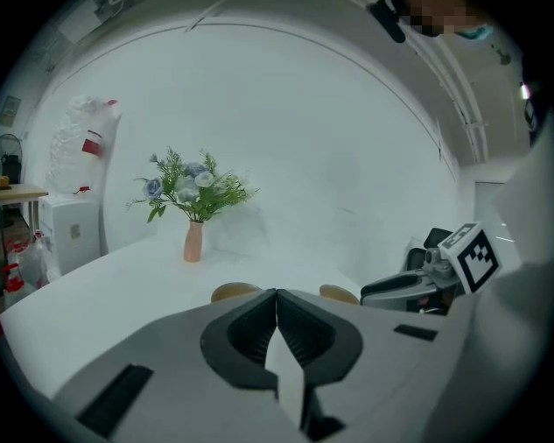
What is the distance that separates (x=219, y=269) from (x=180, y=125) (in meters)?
0.616

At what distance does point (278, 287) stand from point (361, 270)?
596 mm

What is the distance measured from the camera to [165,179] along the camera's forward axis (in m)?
0.253

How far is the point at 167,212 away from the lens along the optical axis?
459 millimetres

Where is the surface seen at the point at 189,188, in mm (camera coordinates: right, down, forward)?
(-202, -77, 268)

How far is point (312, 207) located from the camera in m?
0.575

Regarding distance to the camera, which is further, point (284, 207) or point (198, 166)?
point (284, 207)

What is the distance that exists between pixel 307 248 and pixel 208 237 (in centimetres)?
43.9

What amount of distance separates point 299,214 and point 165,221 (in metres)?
0.581

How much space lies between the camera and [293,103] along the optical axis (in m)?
0.492

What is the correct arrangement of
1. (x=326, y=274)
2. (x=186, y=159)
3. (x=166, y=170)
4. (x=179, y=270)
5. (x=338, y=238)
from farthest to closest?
1. (x=338, y=238)
2. (x=326, y=274)
3. (x=186, y=159)
4. (x=179, y=270)
5. (x=166, y=170)

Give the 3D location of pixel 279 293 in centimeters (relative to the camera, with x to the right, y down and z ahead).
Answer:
(0.2, 5.7, 9.6)

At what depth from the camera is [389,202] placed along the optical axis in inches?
26.17

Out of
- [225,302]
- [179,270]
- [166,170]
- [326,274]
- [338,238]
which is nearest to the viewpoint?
[225,302]

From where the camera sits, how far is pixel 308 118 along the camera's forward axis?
51.4 cm

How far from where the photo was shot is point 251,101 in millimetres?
460

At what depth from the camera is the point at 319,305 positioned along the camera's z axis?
0.075 metres

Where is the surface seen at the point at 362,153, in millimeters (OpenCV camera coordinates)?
(456, -362, 588)

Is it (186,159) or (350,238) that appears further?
(350,238)

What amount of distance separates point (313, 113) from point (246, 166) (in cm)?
41.9

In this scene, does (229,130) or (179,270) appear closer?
(179,270)

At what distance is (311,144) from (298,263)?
55.3 centimetres

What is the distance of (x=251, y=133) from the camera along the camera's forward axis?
1.587 feet
